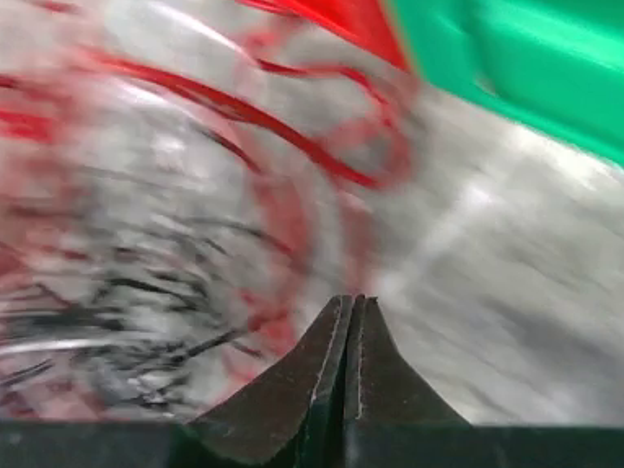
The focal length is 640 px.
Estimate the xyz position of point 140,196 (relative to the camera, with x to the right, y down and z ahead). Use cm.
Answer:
(-6.7, -1.5, 26.3)

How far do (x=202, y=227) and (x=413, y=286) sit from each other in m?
0.09

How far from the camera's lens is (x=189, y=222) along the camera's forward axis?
24.4 centimetres

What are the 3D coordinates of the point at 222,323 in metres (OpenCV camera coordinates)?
(-0.033, 0.033, 0.243)

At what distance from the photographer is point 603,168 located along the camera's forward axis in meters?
0.13

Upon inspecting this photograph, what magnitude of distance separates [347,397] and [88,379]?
27.2 cm

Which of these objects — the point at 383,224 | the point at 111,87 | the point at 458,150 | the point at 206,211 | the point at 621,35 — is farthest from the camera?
the point at 111,87

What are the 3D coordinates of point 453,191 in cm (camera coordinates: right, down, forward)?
(3.6, -1.1, 16.2)

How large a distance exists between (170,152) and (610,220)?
161mm

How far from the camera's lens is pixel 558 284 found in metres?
0.15

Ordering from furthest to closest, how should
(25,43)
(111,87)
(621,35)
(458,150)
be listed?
(25,43)
(111,87)
(458,150)
(621,35)

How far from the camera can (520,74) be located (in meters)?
0.10

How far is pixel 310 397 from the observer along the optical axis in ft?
0.29

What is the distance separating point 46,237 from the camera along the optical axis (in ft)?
1.08

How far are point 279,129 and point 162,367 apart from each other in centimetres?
13.2

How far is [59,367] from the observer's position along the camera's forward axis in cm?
35.1

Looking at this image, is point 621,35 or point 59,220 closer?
point 621,35

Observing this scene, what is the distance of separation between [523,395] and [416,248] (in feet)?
0.16

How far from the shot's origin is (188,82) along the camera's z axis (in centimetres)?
22.6

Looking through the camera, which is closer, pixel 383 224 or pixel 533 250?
pixel 533 250

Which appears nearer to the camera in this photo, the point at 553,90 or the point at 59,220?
the point at 553,90

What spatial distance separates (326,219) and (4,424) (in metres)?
0.16

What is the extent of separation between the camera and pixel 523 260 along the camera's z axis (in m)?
0.15
